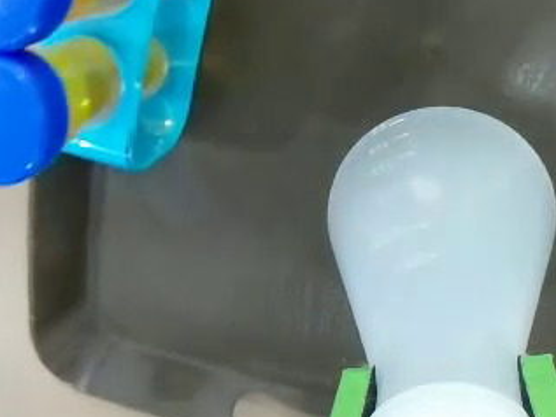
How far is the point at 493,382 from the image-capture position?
121 mm

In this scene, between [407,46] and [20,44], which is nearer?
[20,44]

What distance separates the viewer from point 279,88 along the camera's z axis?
0.249 m

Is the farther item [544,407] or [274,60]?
[274,60]

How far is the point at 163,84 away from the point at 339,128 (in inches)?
2.82

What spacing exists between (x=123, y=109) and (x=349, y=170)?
77 mm

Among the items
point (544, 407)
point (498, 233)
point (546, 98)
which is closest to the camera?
point (544, 407)

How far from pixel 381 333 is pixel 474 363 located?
2.9cm

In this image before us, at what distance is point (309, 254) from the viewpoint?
0.900 ft

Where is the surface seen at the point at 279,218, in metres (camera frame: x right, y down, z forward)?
(0.001, 0.004, 0.270)

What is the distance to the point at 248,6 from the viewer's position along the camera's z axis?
0.239m

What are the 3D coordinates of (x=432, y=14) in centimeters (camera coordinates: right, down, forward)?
(5.6, -7.4, 22.8)

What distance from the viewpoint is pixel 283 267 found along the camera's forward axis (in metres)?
0.278

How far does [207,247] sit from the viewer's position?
282mm

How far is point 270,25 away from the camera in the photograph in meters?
0.240

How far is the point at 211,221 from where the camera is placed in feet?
0.907

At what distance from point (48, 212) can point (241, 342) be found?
0.108 meters
